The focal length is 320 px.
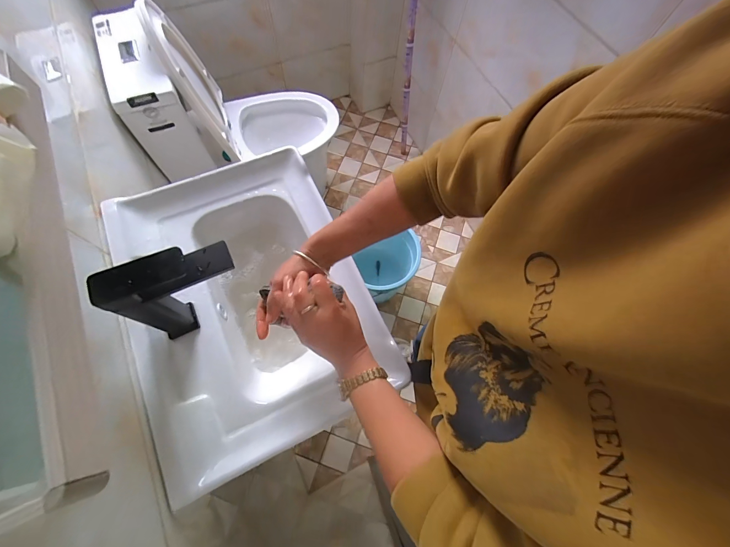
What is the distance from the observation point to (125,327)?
470 millimetres

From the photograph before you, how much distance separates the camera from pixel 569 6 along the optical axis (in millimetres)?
814

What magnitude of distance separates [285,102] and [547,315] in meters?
1.41

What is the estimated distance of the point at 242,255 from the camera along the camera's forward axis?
61.6 centimetres

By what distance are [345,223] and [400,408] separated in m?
0.24

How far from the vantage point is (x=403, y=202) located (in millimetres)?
410

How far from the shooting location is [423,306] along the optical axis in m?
1.41

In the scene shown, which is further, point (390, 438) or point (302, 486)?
point (302, 486)

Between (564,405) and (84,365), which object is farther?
(84,365)

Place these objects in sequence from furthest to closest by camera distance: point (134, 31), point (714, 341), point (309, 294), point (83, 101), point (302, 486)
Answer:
point (302, 486) > point (134, 31) > point (83, 101) > point (309, 294) > point (714, 341)

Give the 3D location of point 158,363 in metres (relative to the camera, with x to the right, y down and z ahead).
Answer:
(-0.312, 0.136, 0.484)

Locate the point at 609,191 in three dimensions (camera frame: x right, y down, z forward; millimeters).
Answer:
(139, -46, 181)

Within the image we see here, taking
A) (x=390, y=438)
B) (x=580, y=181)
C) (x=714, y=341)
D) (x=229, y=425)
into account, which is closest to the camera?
(x=714, y=341)

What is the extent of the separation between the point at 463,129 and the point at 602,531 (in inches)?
13.61

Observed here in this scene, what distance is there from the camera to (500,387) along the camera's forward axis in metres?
0.26

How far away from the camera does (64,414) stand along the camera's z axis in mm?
391

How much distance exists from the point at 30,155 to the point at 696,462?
417 mm

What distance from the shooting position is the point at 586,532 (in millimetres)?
160

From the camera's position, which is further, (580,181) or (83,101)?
(83,101)

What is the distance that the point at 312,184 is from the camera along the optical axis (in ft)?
2.06

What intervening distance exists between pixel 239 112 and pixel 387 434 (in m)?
1.39

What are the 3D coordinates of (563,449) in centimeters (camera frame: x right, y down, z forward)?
(12.2, 10.8, 19.7)

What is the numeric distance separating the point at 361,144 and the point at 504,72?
85.3 centimetres
